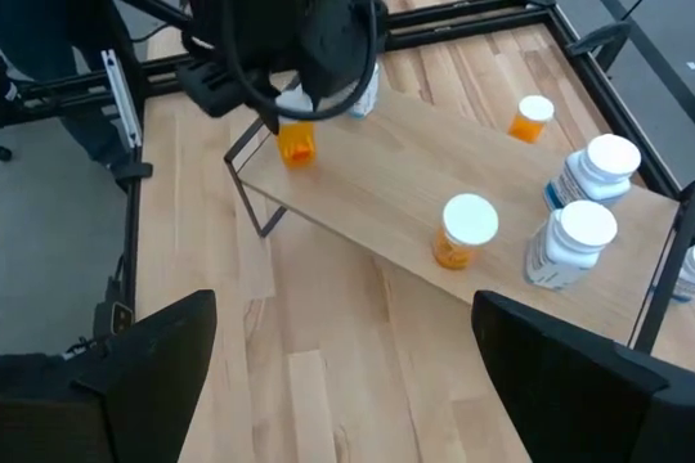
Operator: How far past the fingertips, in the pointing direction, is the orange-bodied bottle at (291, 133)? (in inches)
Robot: The orange-bodied bottle at (291, 133): 13.0 in.
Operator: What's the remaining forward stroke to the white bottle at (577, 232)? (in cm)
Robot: Estimated 19.7 cm.
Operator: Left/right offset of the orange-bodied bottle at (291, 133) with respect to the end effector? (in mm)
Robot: Something like 30 mm left.
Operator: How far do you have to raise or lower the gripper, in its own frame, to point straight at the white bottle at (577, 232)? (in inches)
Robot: Move 2.1 in down.
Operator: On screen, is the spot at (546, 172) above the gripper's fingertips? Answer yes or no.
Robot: Yes.
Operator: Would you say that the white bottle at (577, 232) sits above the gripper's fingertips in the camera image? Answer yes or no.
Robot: Yes.
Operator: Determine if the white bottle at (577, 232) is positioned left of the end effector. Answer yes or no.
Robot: No
